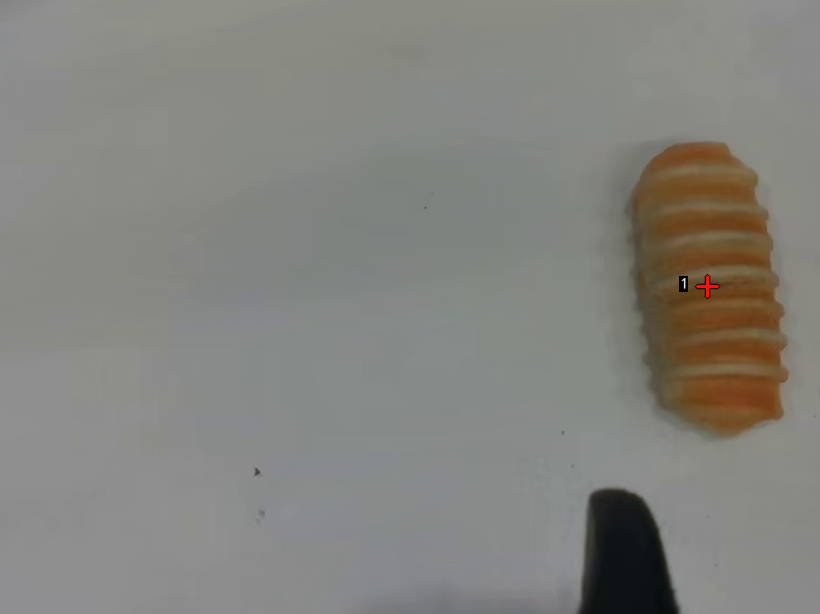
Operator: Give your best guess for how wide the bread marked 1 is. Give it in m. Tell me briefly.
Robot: About 0.067 meters across.
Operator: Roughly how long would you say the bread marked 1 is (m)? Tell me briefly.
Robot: It measures roughly 0.149 meters.
